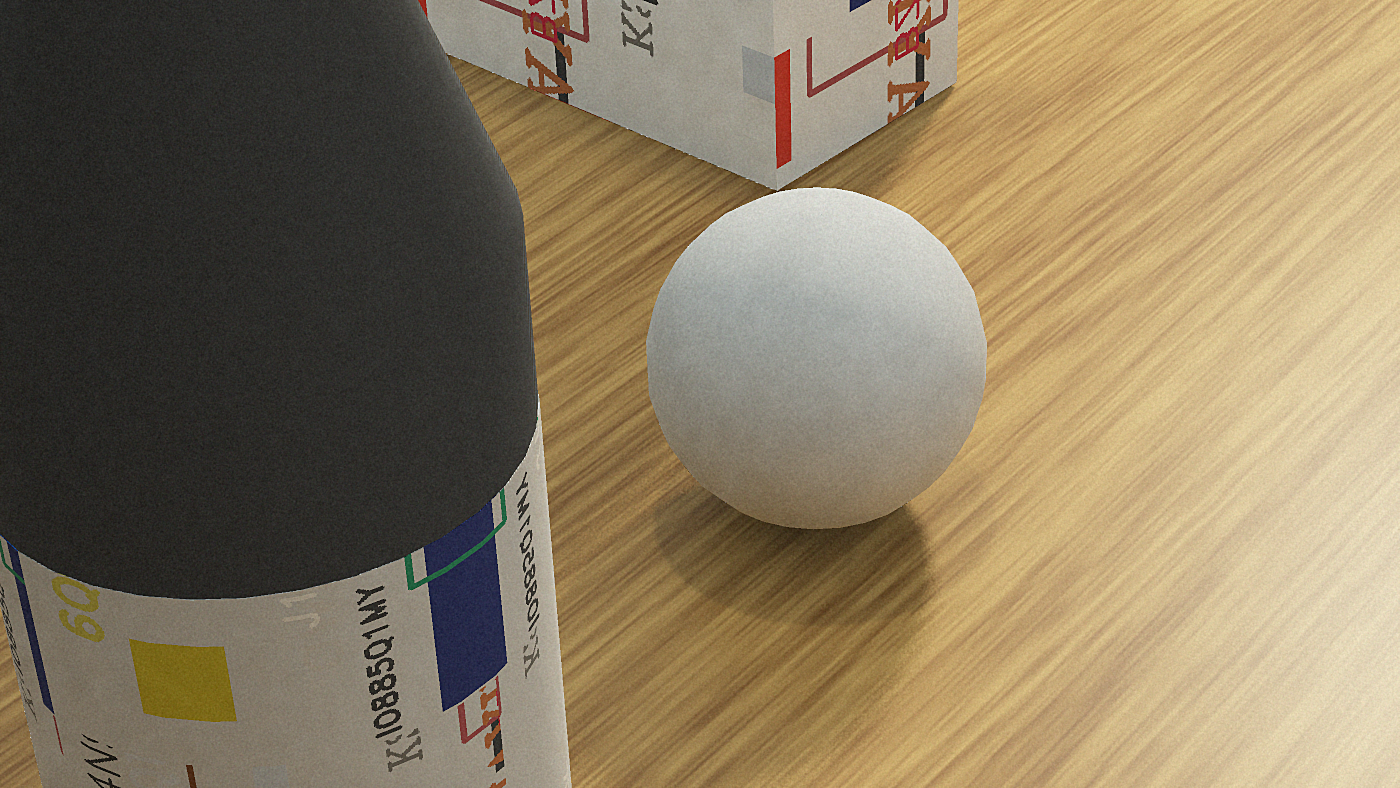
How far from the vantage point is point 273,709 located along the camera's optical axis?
0.269 metres

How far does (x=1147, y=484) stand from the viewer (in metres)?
0.463

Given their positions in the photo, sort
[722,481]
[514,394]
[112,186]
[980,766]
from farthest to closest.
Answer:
[722,481] → [980,766] → [514,394] → [112,186]

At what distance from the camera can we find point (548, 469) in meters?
0.473

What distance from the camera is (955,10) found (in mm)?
574

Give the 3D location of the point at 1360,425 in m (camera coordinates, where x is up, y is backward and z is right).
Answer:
(-0.006, -0.475, 0.117)

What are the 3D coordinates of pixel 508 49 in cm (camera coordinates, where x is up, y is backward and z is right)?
(7.5, -58.8, -4.2)

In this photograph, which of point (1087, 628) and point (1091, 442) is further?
point (1091, 442)

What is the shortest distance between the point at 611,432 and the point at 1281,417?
0.120 metres

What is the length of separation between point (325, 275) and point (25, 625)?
0.056m

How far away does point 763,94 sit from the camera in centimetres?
53.8

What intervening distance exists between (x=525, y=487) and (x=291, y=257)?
1.76 inches

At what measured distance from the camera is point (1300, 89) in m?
0.578

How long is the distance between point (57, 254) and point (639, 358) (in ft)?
0.848

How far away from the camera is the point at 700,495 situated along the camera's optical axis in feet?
1.525

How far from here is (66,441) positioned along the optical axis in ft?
0.831

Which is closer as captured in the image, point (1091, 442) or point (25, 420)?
point (25, 420)
